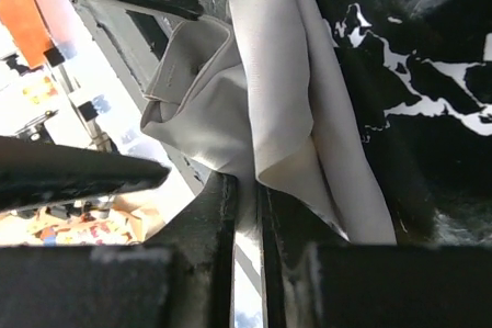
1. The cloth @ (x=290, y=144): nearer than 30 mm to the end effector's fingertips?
no
